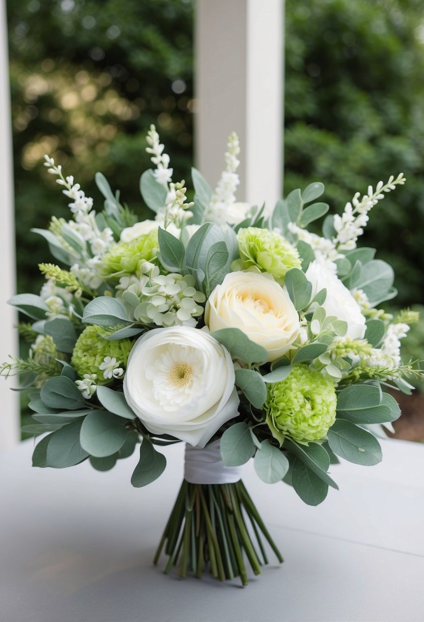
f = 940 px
The white snapdragon spike at (225, 184) and the white ribbon wrap at (208, 466): distance?
A. 17in B. 10in
B. 10in

What's the 3D distance the sage green leaf at (363, 405) to the green chrysanthemum at (300, 405)?
A. 4in B. 2in C. 8in
B. 2in

Tell me the distance from the viewpoint to the white ribbon wrap.
A. 33in B. 19in
A. 33in

How far off is the white ranunculus flower at (181, 383) from whoever took this picture?
A. 119in B. 30in C. 59in
B. 30in

Which sits in front relative to the camera, the surface at (311, 405) or the white snapdragon spike at (225, 184)?
A. the surface at (311, 405) B. the white snapdragon spike at (225, 184)
A. the surface at (311, 405)

So how far away from us is the sage green leaf at (363, 405) in this picture?
A. 81in B. 19in C. 50in D. 30in
D. 30in

What's the camera depth reading for the green chrysanthemum at (300, 405)?
A. 14in B. 29in
B. 29in

